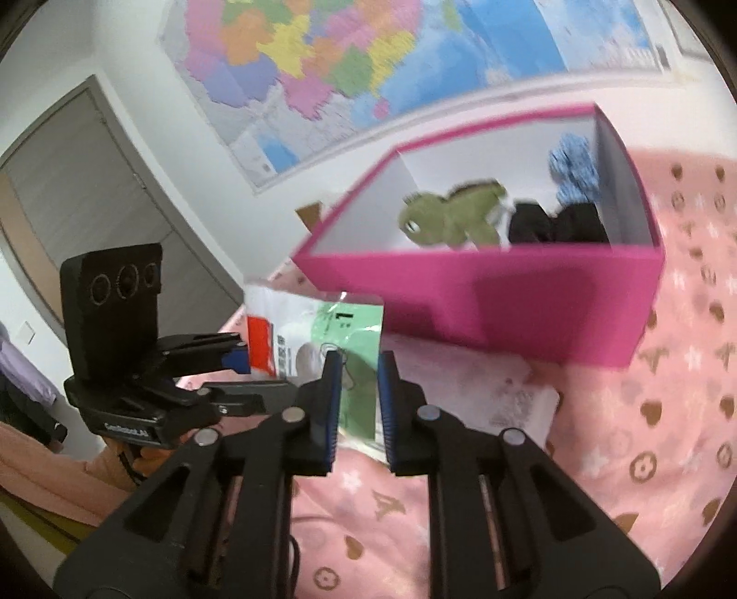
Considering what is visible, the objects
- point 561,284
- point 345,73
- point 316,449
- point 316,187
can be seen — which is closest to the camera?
point 316,449

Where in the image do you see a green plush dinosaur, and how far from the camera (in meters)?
[451,216], 0.284 meters

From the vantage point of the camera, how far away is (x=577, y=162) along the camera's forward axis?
0.199 metres

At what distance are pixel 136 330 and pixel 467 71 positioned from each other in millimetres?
420

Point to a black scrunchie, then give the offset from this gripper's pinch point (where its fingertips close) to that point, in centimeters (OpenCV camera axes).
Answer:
[558, 226], offset (17.2, -9.1, 6.7)

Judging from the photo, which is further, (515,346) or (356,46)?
(356,46)

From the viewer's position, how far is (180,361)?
165mm

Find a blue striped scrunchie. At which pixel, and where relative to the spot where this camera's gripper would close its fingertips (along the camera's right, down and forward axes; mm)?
(571,165), offset (222, -165, 81)

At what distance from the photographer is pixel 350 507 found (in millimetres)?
158

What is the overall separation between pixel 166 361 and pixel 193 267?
134.4 centimetres

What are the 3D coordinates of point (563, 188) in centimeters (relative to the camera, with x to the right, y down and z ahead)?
(23.2, -11.4, 24.3)

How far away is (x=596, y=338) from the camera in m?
0.121

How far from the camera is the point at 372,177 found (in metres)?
0.347

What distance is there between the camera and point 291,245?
87.1 cm

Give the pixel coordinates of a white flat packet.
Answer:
(497,391)

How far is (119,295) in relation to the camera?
130 mm

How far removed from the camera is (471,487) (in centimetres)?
4.6

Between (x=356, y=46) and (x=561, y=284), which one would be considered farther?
(x=356, y=46)

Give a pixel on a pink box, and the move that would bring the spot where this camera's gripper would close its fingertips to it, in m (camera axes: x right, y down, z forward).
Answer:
(507, 304), offset (0.086, -0.028, 0.020)

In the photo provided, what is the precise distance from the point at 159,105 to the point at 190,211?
2.078 feet

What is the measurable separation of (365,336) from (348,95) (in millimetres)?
409

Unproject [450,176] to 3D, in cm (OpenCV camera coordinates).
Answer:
(13.0, -15.8, 36.1)
